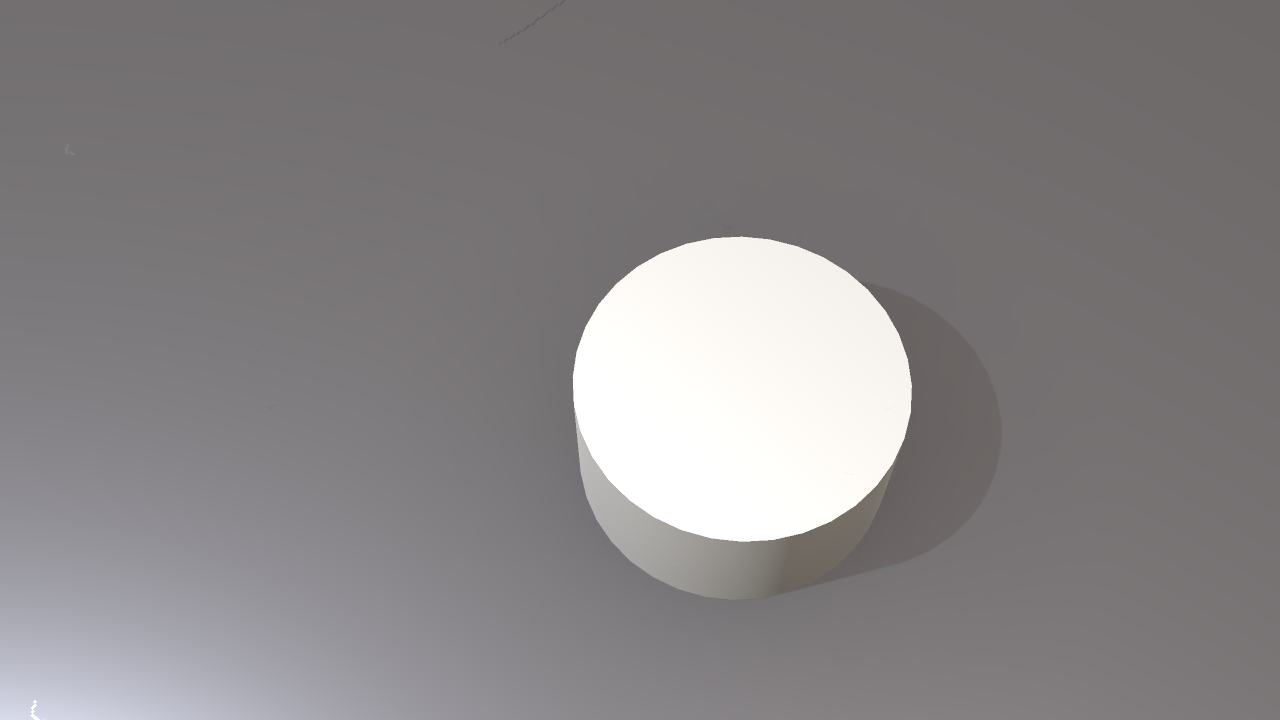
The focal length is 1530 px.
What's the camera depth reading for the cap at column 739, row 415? 9.2 inches.
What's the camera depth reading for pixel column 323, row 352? 10.7 inches.
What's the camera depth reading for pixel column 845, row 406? 9.3 inches.
